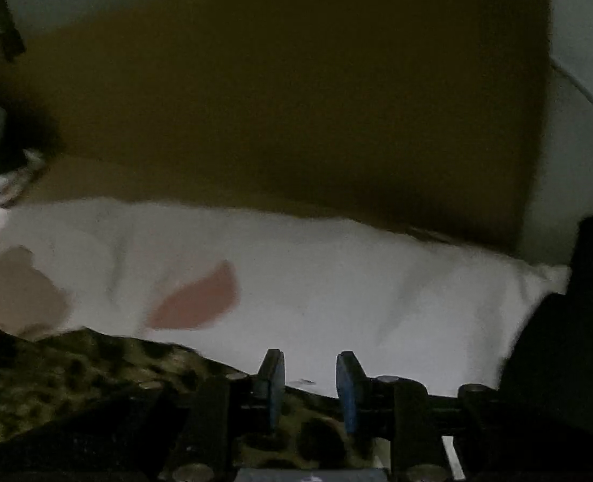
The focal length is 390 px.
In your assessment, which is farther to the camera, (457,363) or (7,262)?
(7,262)

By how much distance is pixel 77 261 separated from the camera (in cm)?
37.1

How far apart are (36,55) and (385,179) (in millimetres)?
567

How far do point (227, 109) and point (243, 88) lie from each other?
3.8cm

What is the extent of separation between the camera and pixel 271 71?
29.2 centimetres

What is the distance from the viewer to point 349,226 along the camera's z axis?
1.025 ft

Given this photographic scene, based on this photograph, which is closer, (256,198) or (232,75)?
(232,75)

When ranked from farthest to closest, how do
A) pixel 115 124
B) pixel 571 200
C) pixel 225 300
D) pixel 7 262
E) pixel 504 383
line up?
pixel 115 124
pixel 7 262
pixel 225 300
pixel 571 200
pixel 504 383

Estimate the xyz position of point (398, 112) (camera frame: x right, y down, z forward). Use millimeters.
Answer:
(68, -88, 257)

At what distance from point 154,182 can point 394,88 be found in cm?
35.0

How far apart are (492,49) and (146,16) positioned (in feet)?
1.033

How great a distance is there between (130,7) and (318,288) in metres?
0.340

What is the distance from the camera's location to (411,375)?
8.92 inches

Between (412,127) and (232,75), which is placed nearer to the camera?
(412,127)

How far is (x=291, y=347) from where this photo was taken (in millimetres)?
261

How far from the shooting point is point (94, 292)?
336 millimetres

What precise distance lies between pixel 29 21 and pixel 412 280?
71.7 centimetres

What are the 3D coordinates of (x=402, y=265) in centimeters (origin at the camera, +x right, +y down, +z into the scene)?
(7.4, 1.7, 27.7)

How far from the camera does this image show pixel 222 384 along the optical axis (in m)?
0.087

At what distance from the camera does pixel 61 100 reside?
0.525 metres

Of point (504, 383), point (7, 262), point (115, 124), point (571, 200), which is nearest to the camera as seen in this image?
point (504, 383)

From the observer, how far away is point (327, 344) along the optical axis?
10.06 inches

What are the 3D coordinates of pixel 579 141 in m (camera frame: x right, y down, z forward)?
(0.181, -0.068, 0.207)
